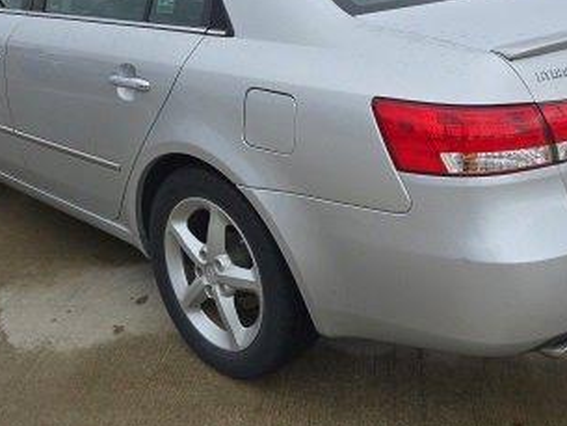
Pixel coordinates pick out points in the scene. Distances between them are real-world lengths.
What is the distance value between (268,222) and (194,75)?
53 cm

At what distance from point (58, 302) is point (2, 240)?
2.53 feet

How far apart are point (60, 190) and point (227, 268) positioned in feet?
3.49

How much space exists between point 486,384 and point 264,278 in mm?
859

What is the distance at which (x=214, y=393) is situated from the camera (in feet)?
9.82

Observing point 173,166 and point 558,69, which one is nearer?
point 558,69

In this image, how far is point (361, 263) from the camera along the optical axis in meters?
2.37

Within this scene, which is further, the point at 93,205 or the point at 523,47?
the point at 93,205

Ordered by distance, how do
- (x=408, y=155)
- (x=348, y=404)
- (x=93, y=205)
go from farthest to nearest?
(x=93, y=205) → (x=348, y=404) → (x=408, y=155)

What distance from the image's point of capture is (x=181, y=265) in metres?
3.10

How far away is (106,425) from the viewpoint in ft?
9.43

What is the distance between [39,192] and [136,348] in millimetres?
910

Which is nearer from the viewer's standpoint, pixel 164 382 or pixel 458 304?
pixel 458 304

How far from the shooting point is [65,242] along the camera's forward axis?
4223 millimetres

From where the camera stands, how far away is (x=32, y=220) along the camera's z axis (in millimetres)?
4514

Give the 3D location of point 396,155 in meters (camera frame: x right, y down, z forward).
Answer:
(0.28, -0.14, 2.21)

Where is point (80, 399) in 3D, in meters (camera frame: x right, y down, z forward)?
(-0.65, 0.60, 3.02)

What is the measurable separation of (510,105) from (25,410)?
6.04 ft

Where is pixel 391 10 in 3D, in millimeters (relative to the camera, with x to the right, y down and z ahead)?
(313, -589, 2545)

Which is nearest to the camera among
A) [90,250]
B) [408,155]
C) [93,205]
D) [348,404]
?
[408,155]

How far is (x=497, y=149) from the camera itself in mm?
2140

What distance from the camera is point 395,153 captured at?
2212 mm

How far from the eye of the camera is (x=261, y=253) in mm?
2653
